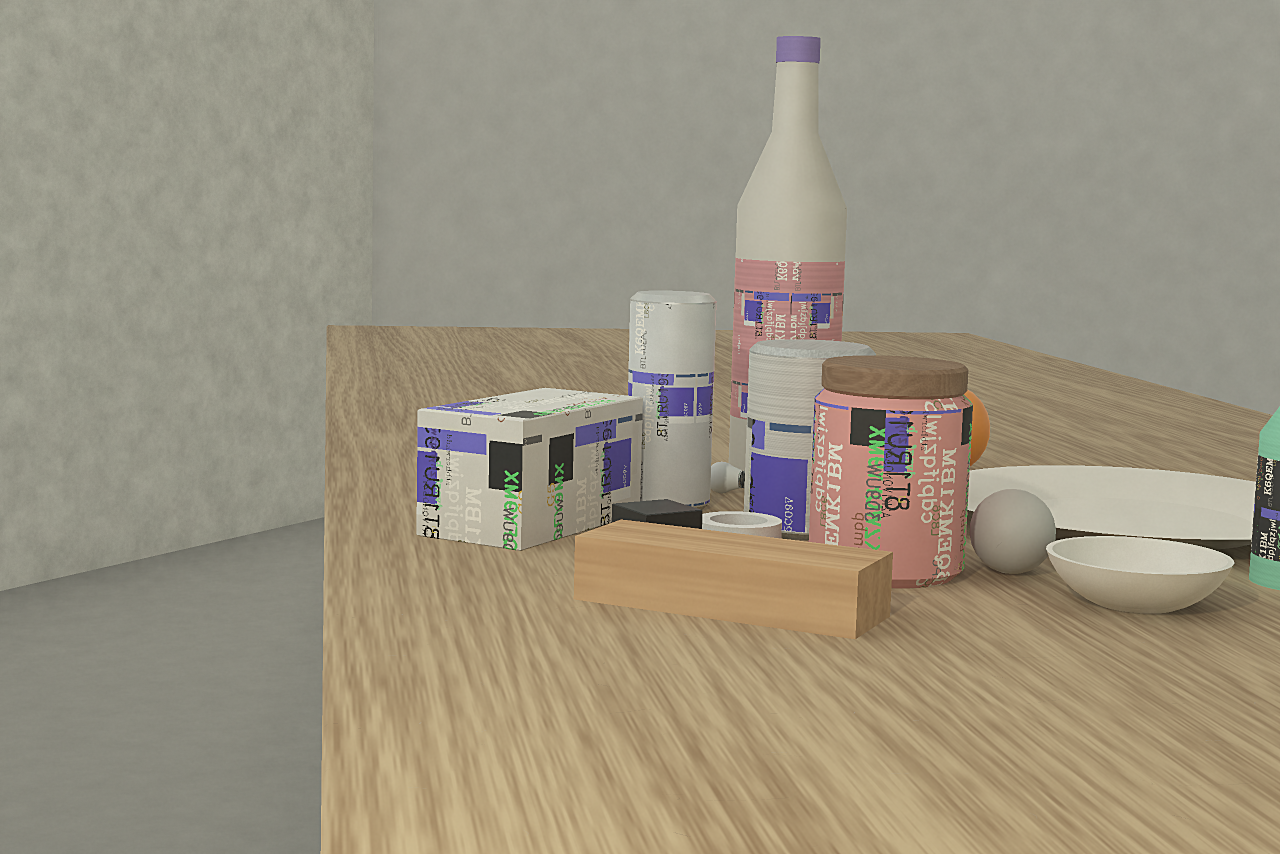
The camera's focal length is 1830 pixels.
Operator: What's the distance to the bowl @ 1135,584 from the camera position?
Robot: About 87.3 centimetres from the camera.
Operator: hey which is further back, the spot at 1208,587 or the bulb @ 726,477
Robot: It's the bulb @ 726,477.
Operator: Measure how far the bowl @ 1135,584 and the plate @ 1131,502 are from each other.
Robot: Best guess: 32.1 centimetres.
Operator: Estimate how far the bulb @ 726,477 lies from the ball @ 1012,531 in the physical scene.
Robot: I get 27.2 centimetres.
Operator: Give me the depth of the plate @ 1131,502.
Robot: About 118.3 centimetres from the camera.
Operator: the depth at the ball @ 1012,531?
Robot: Roughly 95.5 centimetres.
